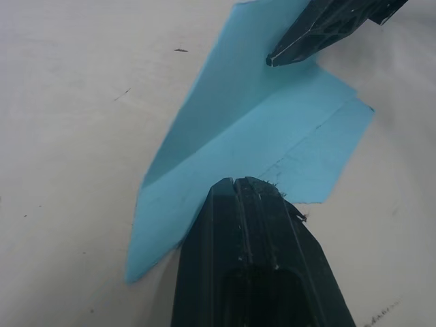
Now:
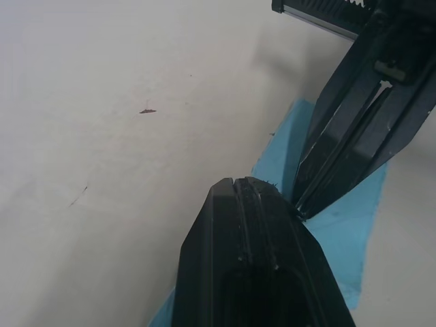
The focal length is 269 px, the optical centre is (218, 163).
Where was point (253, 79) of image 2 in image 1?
hidden
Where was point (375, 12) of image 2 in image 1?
out of view
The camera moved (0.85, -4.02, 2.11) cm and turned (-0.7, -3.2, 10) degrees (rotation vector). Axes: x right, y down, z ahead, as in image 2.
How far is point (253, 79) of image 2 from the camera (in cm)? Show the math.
Match in image 1: hidden, so can't triangulate
Depth by eye ≈ 15.1 cm
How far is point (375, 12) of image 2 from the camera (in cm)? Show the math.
Match in image 1: out of view, so can't triangulate
Depth by eye ≈ 9.1 cm
